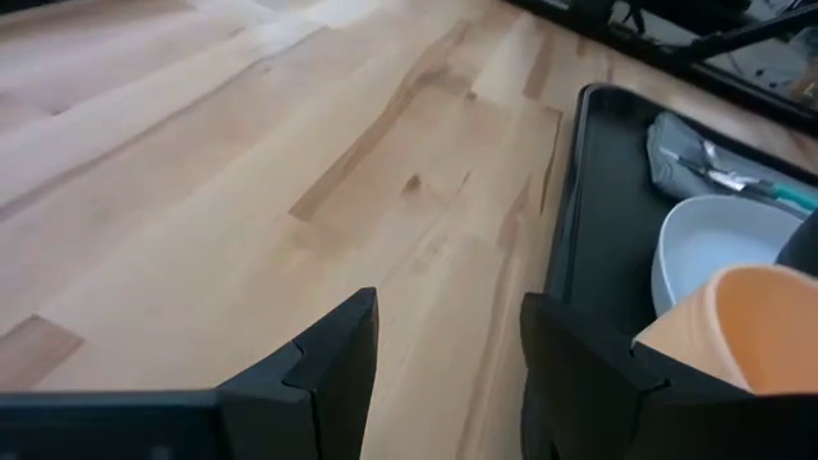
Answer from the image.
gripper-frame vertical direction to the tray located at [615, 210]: down
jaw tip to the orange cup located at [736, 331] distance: 11.5 centimeters
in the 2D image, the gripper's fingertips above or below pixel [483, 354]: above
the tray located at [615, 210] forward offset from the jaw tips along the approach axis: 19.5 centimeters
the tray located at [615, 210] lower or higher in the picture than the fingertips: higher
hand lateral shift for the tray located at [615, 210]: 13.8 centimeters right
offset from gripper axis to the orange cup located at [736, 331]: 10.7 centimeters right and 2.8 centimeters down
